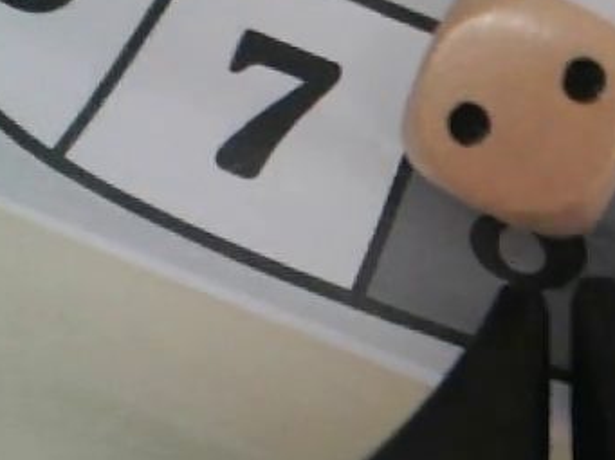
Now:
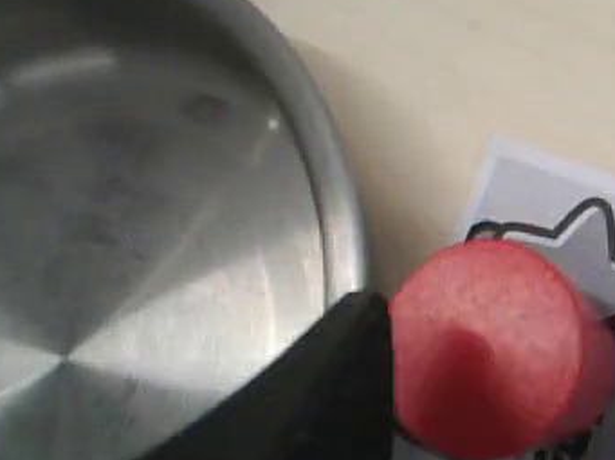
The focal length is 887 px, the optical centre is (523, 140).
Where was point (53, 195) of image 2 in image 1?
out of view
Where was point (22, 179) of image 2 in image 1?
out of view
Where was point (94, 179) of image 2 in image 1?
out of view
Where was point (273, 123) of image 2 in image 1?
out of view
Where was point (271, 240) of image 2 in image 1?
out of view
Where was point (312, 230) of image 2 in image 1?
out of view
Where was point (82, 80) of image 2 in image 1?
out of view
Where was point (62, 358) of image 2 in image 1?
out of view
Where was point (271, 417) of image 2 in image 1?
on the gripper
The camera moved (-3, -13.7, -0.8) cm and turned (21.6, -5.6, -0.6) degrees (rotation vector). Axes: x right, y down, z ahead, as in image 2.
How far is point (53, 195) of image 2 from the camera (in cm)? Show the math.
Match in image 1: out of view, so can't triangulate
Depth by eye ≈ 22.3 cm
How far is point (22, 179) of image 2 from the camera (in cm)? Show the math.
Match in image 1: out of view, so can't triangulate
Depth by eye ≈ 22.6 cm
